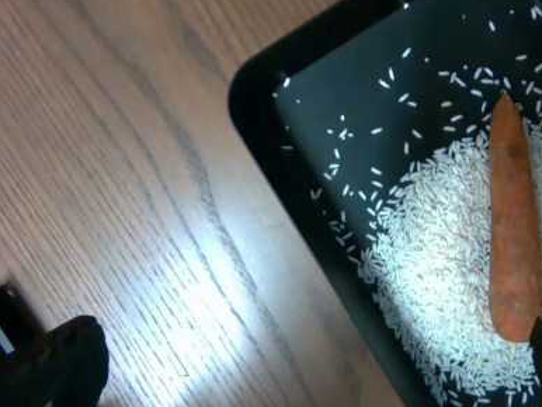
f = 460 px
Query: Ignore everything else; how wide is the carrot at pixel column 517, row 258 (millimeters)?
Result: 23 mm
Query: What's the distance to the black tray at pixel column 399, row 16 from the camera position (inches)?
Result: 10.1 in
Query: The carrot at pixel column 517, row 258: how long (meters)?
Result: 0.123 m
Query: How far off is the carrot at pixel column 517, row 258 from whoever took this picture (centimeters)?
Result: 23.3 cm
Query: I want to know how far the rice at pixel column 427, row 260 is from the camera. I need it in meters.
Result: 0.259 m
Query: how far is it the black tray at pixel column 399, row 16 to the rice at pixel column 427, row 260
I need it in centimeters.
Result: 13.9 cm
